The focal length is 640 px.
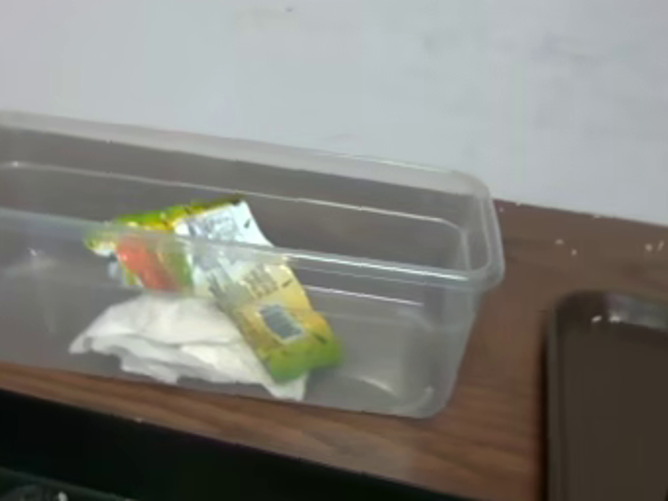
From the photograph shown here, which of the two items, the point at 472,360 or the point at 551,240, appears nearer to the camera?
the point at 472,360

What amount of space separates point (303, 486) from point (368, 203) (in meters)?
0.202

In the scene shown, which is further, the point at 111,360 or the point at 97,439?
the point at 111,360

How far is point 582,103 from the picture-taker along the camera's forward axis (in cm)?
56.0

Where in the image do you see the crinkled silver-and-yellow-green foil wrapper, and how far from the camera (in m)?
(224, 279), 0.304 m

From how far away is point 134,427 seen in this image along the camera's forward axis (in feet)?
0.879

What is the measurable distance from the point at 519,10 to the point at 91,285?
412mm

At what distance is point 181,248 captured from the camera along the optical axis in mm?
297

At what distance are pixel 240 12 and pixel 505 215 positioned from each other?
0.976ft

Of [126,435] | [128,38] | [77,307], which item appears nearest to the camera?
[126,435]

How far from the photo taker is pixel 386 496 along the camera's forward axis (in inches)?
9.91

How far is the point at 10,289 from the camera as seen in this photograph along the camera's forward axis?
325 mm

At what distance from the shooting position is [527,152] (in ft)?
1.932

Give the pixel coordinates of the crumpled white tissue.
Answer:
(175, 336)

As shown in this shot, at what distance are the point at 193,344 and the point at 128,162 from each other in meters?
0.150

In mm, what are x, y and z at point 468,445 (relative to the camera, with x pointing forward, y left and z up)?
(329, -71, -103)

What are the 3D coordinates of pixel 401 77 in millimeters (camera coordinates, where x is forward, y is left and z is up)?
(578, -61, 154)

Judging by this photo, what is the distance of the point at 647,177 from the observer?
0.580 meters

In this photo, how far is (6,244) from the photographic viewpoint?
307mm
